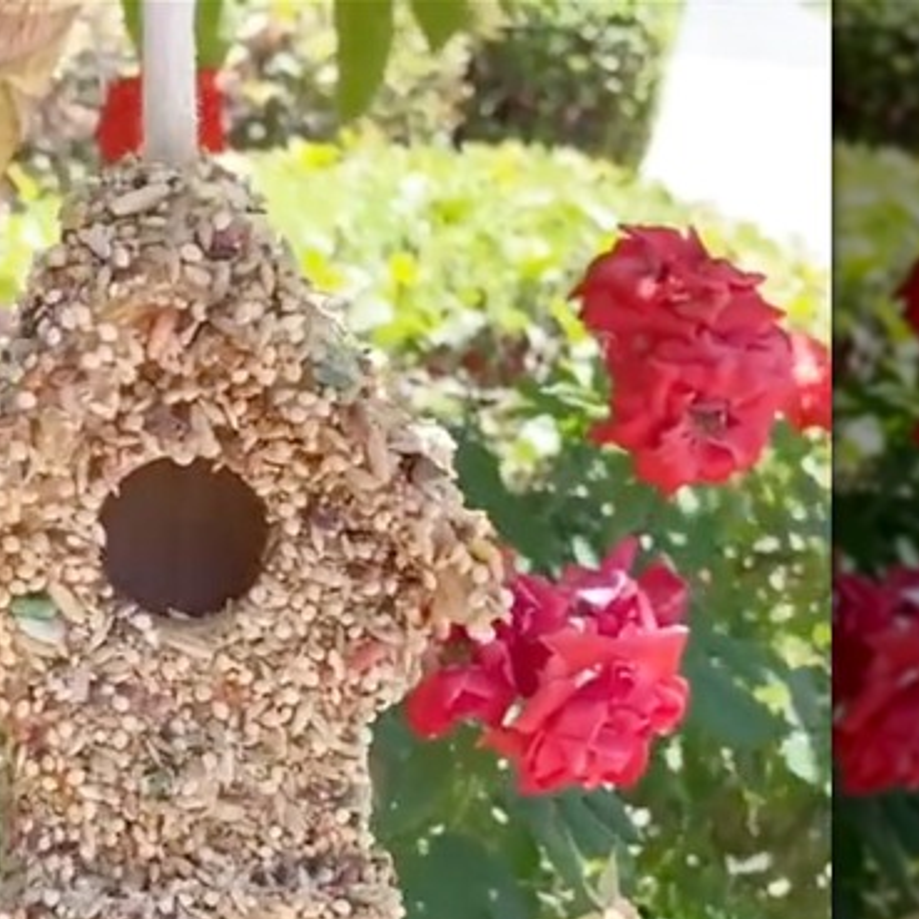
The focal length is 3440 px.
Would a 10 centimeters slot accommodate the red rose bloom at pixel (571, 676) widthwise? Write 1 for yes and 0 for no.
1

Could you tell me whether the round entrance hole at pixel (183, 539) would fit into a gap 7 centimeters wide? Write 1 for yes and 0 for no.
1

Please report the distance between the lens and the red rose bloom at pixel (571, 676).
81.6 centimeters

